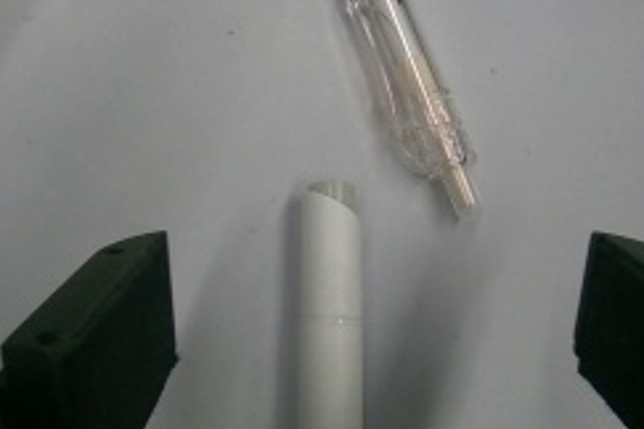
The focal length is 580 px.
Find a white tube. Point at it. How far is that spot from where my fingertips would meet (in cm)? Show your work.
Where the fingertips would meet: at (375, 268), depth ≈ 11.4 cm
White tube: at (332, 350), depth ≈ 11.5 cm
Ahead = object depth - fingertip depth = 11.5 - 11.4 = 0.1 cm
Right of the fingertips ≈ -0.8 cm
Down from the fingertips ≈ 1.7 cm
Distance = √(ahead² + right² + down²) = √(0.1² + (-0.8)² + 1.7²) = 1.9 cm
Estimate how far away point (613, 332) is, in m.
0.086
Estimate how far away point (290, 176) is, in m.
0.134
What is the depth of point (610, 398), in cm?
8.8
